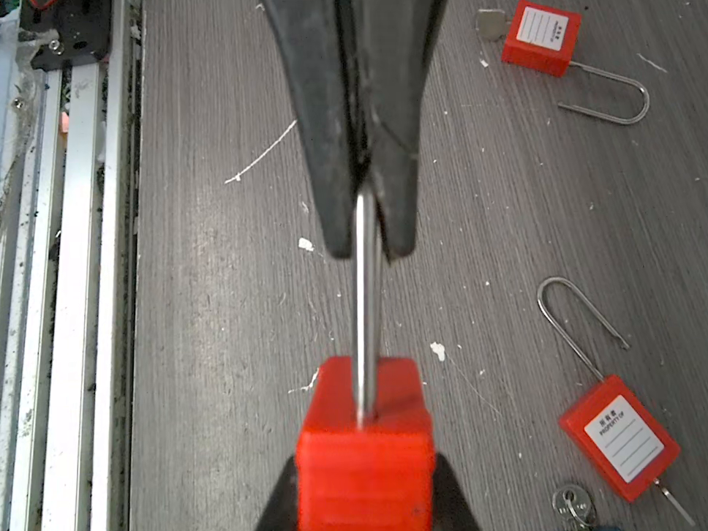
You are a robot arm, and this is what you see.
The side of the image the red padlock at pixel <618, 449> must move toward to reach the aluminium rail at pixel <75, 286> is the left.
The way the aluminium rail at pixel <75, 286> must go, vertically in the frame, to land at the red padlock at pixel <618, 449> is down.
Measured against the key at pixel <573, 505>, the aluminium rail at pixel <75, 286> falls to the left in the image.
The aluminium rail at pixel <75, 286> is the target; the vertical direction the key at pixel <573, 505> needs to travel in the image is up.
